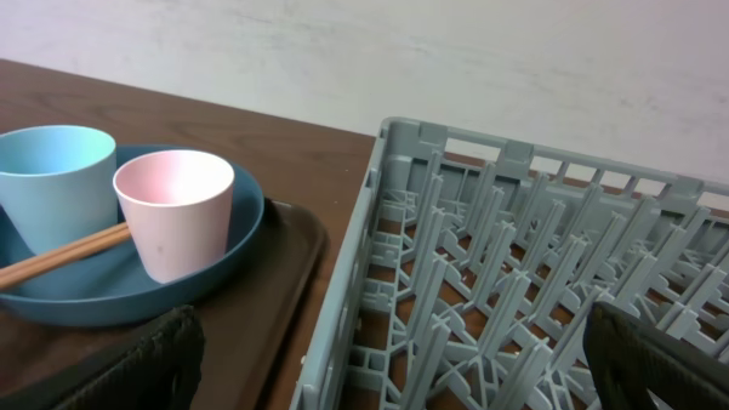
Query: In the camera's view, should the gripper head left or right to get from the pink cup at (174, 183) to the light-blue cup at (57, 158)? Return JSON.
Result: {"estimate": "left"}
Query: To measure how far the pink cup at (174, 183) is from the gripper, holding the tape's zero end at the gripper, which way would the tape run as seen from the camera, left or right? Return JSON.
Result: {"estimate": "left"}
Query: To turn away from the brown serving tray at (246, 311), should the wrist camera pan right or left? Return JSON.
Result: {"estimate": "right"}
